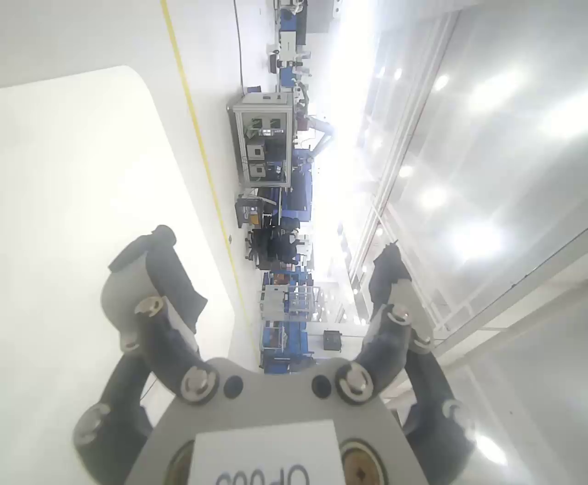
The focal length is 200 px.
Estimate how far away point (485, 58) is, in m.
2.991
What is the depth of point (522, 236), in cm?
230.7
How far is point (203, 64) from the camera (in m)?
1.913
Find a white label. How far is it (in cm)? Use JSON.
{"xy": [299, 453], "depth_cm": 5.3}
